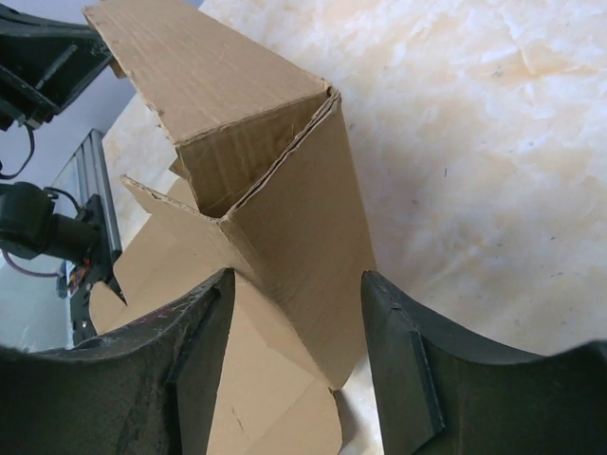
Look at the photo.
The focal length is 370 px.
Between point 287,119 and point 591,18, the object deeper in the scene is point 591,18.
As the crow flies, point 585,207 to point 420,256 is 10 centimetres.
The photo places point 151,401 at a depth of 7 centimetres.
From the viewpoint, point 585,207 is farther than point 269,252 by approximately 8 centimetres.
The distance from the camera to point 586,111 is 23 centimetres.
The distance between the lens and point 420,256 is 26 centimetres.
